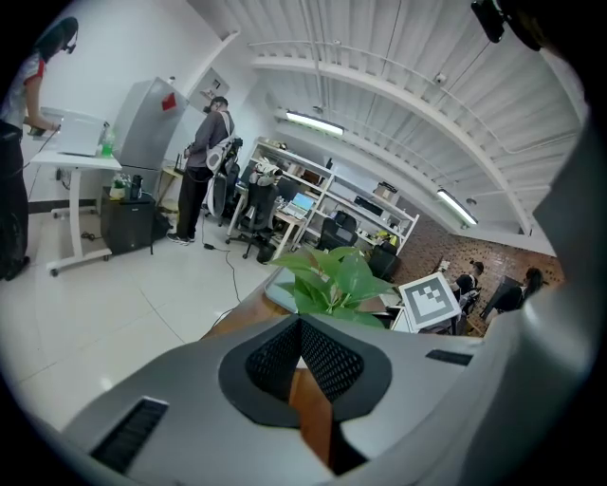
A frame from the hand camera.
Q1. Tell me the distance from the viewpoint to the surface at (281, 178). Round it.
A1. Approximately 2.6 meters.

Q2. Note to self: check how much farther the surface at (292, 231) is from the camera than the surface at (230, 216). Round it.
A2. Approximately 0.4 meters.

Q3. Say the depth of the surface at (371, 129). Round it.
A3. Approximately 2.2 meters.

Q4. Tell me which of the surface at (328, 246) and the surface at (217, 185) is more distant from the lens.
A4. The surface at (328, 246).

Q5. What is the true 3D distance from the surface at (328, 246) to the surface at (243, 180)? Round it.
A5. Approximately 2.4 meters.

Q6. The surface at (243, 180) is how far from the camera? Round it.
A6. Approximately 2.9 meters.

